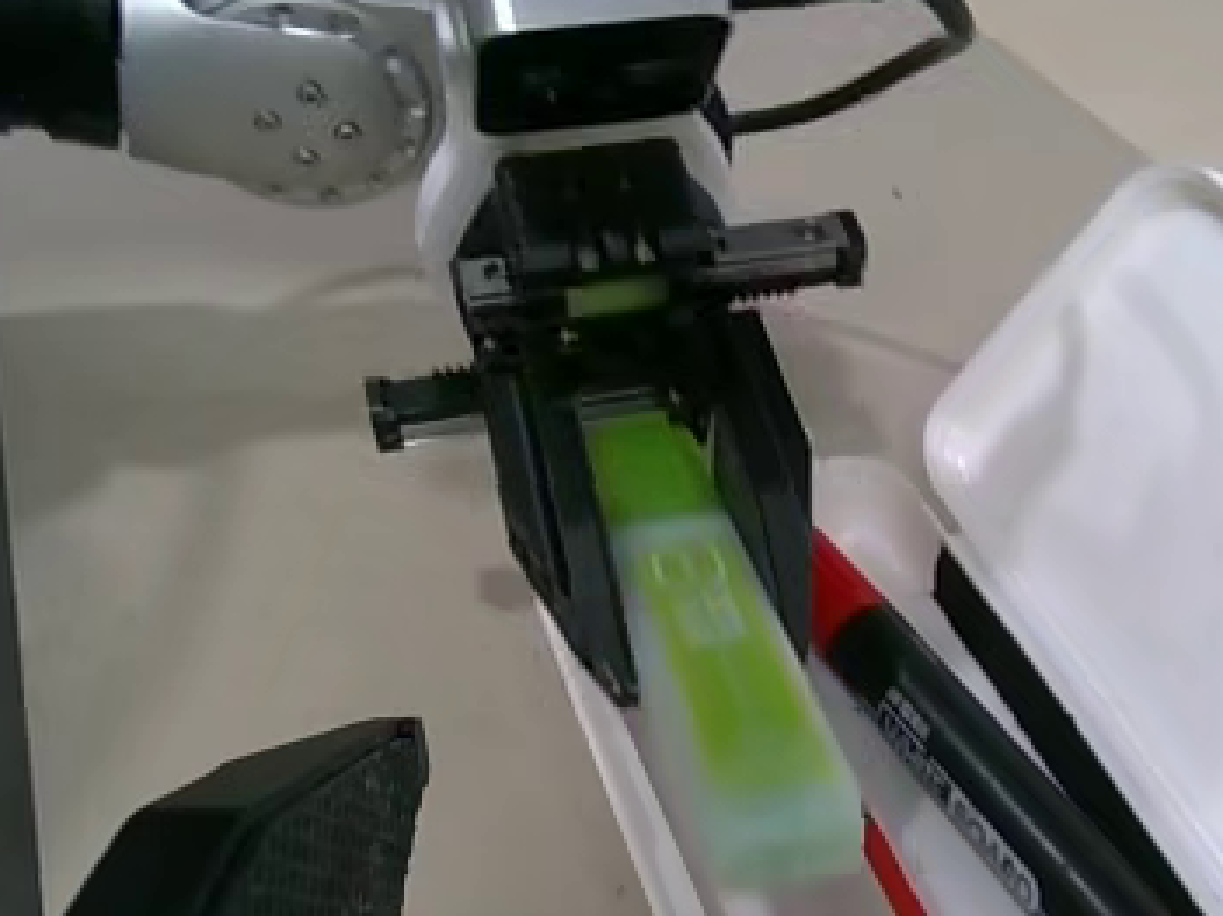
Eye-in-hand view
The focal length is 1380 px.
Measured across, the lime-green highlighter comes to 2.5 centimeters.
